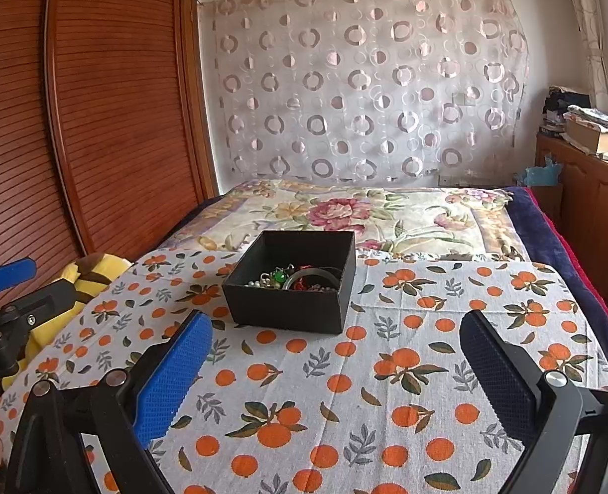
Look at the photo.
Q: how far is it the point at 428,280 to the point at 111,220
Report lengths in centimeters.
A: 102.8 centimeters
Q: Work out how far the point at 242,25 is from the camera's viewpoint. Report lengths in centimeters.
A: 181.1 centimeters
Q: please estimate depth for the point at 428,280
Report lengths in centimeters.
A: 36.6 centimeters
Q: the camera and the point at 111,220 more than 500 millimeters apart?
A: Yes
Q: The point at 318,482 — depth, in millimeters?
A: 175 millimeters
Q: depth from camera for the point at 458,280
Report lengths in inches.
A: 13.9 inches
